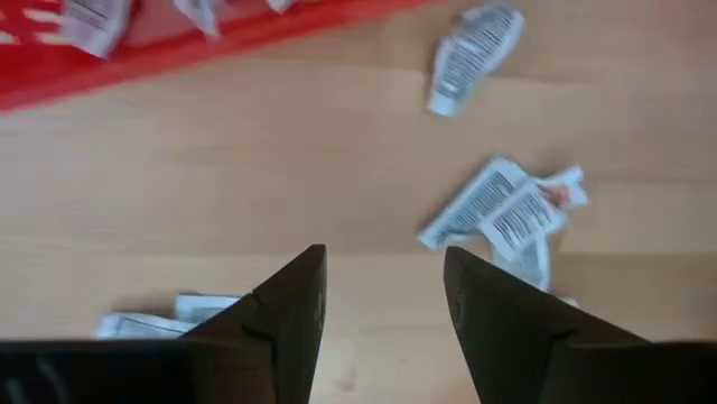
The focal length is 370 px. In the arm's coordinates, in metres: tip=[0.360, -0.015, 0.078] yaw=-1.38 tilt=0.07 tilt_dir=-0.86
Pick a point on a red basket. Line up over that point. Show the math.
Red basket: pixel (168, 51)
Where the gripper would land: (370, 191)
Gap right in the image ~ -0.087 m
Gap up in the image ~ 0.066 m
Image right, in the arm's axes = (cos(yaw), sin(yaw)) = (cos(-1.38), sin(-1.38)) = (0.190, -0.982)
Image up, in the arm's axes = (-sin(yaw), cos(yaw)) = (0.982, 0.190)
Move = gap right * image right + gap up * image up = -0.087 * (0.190, -0.982) + 0.066 * (0.982, 0.190) = (0.048, 0.098) m
New position = tip + move = (0.360, -0.015) + (0.048, 0.098) = (0.408, 0.083) m
Distance to move = sqrt(0.048**2 + 0.098**2) = 0.109 m
Lined up already (within 0.02 m)? 0.109 >= 0.02, so no
